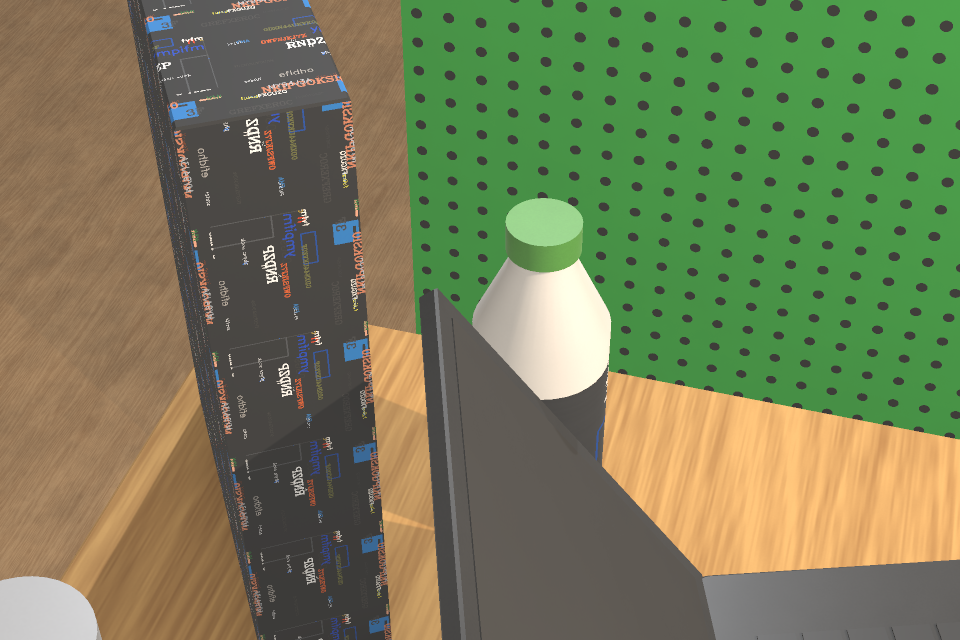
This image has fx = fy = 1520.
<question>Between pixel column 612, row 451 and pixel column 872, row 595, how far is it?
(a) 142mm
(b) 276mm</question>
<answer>a</answer>
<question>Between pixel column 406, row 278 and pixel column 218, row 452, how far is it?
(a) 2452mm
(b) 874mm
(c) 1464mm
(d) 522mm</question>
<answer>c</answer>
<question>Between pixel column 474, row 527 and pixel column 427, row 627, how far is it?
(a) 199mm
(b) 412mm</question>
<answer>a</answer>
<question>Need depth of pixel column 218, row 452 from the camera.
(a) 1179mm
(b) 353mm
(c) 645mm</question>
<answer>c</answer>
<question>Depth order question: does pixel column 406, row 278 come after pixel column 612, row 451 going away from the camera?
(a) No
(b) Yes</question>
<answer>b</answer>
